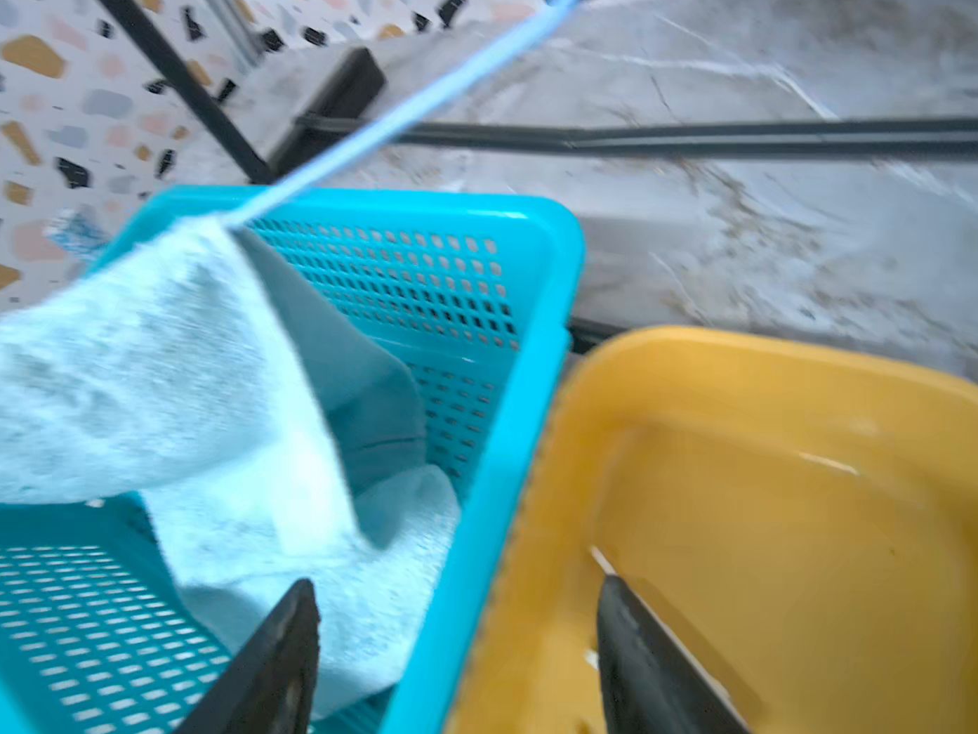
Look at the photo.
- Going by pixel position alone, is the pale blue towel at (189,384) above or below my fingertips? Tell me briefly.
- The pale blue towel at (189,384) appears above the fingertips in the frame.
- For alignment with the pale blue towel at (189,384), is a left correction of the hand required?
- Yes
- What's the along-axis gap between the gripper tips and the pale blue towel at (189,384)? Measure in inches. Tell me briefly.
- Approx. 3.4 in.
